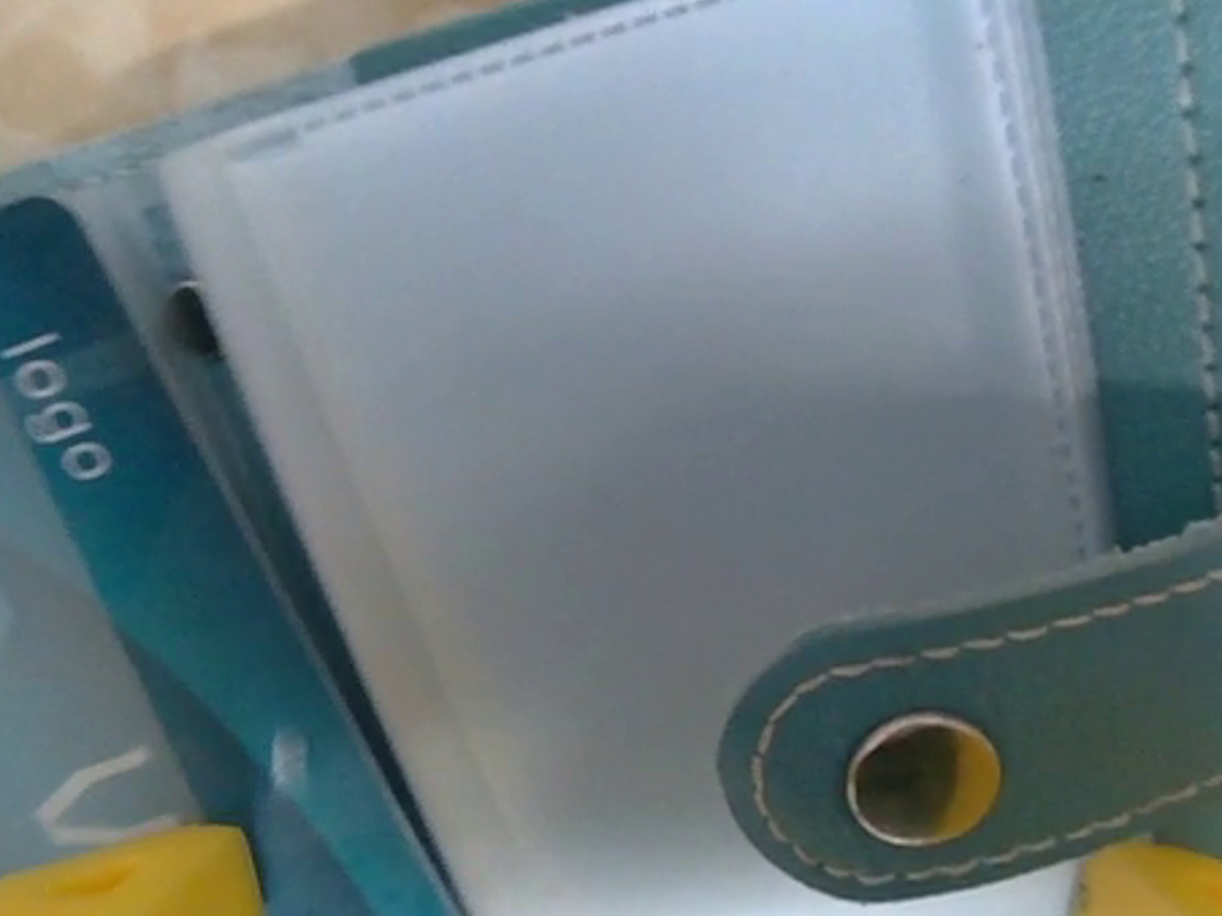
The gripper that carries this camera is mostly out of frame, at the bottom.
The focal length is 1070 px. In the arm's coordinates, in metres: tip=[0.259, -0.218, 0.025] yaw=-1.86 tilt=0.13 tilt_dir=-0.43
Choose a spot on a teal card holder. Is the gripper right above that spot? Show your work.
Teal card holder: at (624, 359)
Spot straight below the gripper: (666, 888)
Error right in the image ≈ -0.003 m
Error up in the image ≈ 0.047 m
Image right, in the arm's axes = (cos(yaw), sin(yaw)) = (cos(-1.86), sin(-1.86)) = (-0.285, -0.958)
Image up, in the arm's axes = (-sin(yaw), cos(yaw)) = (0.958, -0.285)
Move = error right * image right + error up * image up = -0.003 * (-0.285, -0.958) + 0.047 * (0.958, -0.285) = (0.046, -0.011) m
New position = tip + move = (0.259, -0.218) + (0.046, -0.011) = (0.305, -0.229) m
Length of the move = sqrt(0.046^2 + (-0.011)^2) = 0.047 m
Lined up (within 0.02 m)? 0.047 >= 0.02, so no
